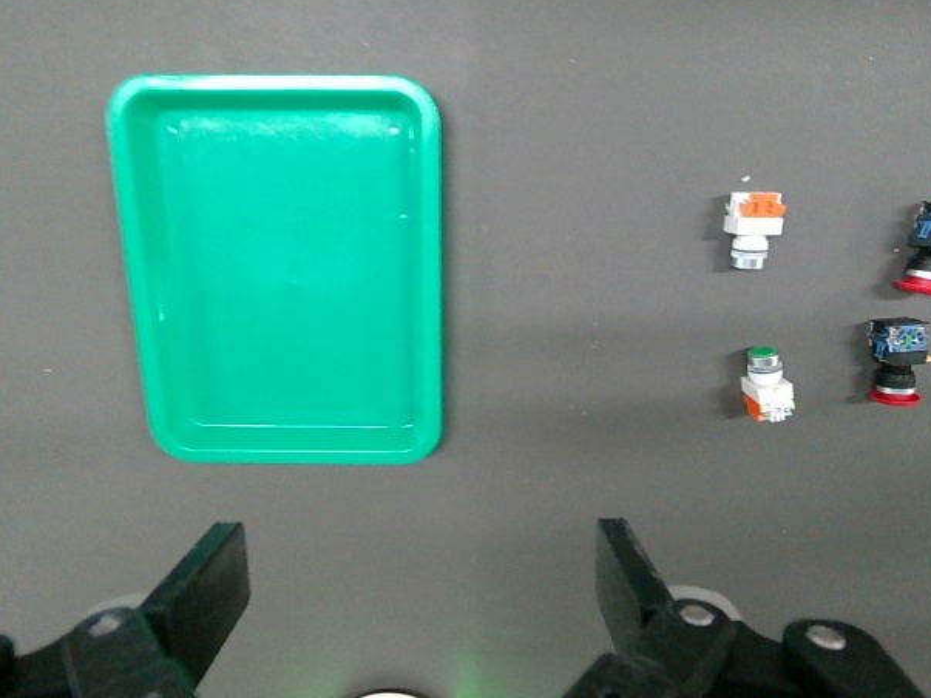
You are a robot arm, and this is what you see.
As seen in the picture, which way should the gripper move horizontally to make room between itself and the white orange-red-faced switch?
Answer: left
Should the gripper translate right or left in the image frame to increase separation from the green tray seen at 280,264?
Answer: right
